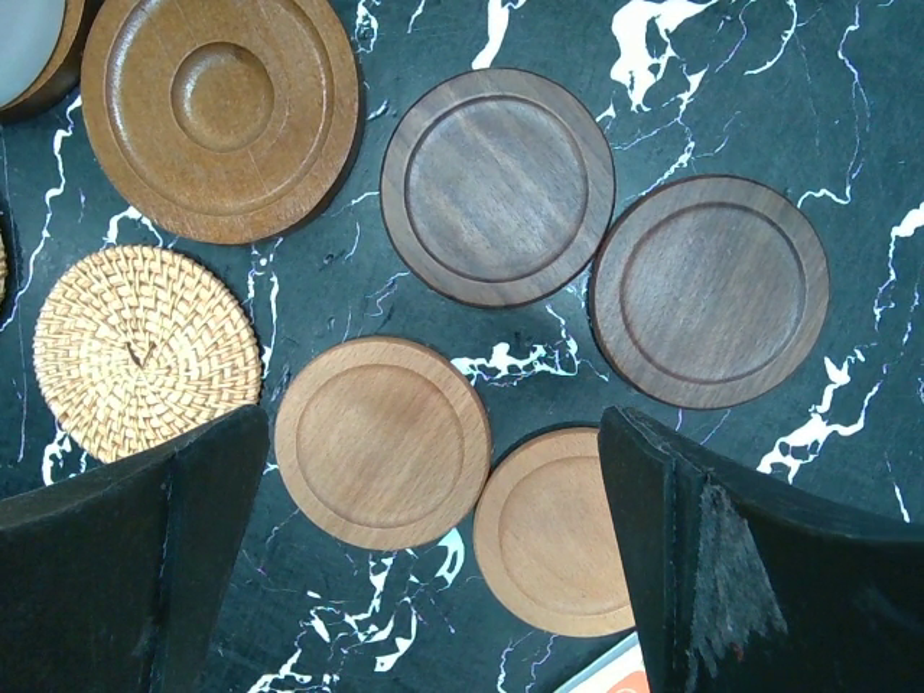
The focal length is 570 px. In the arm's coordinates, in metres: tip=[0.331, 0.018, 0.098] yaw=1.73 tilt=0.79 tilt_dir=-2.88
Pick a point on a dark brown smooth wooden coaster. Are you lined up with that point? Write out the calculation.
Dark brown smooth wooden coaster: at (498, 181)
Where the gripper would land, going straight down: (455, 375)
Offset right in the image ≈ 0.016 m
Offset up in the image ≈ 0.075 m
Image right, in the arm's axes = (cos(yaw), sin(yaw)) = (cos(1.73), sin(1.73)) = (-0.159, 0.987)
Image up, in the arm's axes = (-sin(yaw), cos(yaw)) = (-0.987, -0.159)
Move = offset right × image right + offset up × image up = 0.016 × (-0.159, 0.987) + 0.075 × (-0.987, -0.159) = (-0.077, 0.004) m
New position = tip + move = (0.331, 0.018) + (-0.077, 0.004) = (0.254, 0.022) m
Length of the move = √((-0.077)² + 0.004²) = 0.077 m
Lined up (within 0.02 m)? 0.077 ≥ 0.02, so no
